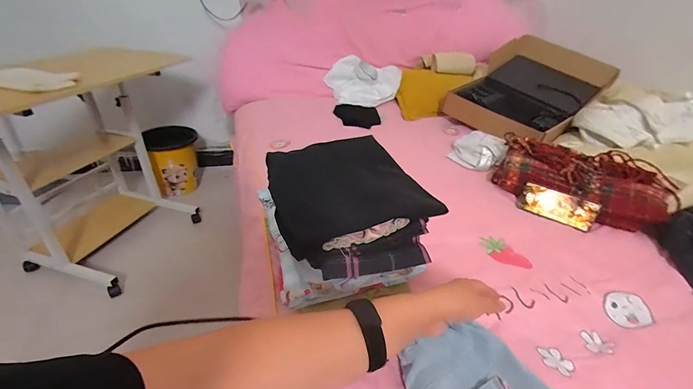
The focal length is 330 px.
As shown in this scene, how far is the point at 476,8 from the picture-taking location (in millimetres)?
1502

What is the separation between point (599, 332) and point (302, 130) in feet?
4.118

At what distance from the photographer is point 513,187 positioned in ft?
2.712

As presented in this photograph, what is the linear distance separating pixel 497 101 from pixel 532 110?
0.376 feet

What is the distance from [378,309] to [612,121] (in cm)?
110.9

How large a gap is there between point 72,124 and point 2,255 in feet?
1.671

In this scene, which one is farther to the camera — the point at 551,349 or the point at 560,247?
the point at 560,247

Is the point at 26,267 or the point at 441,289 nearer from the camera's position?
the point at 441,289

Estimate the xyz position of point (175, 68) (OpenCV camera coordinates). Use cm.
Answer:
(-64.5, -47.7, 126.1)

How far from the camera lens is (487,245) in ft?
2.269

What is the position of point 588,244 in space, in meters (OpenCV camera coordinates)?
(0.517, 0.106, 0.713)

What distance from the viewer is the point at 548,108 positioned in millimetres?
1099

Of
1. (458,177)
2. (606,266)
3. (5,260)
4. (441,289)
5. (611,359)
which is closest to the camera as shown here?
(441,289)

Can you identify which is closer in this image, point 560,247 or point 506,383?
point 506,383

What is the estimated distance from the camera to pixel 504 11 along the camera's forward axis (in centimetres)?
155.0

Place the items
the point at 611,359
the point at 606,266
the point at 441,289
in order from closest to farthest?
1. the point at 441,289
2. the point at 611,359
3. the point at 606,266

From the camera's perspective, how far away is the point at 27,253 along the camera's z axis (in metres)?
1.152

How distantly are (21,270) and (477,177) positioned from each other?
1.547 meters

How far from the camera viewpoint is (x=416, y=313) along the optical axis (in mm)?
364

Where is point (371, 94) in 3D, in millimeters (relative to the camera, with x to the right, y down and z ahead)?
(95, -386, 1283)

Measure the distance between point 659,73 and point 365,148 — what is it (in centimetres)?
184.8

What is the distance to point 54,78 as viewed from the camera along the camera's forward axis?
2.950 ft

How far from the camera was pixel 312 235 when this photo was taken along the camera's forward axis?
1.476 feet
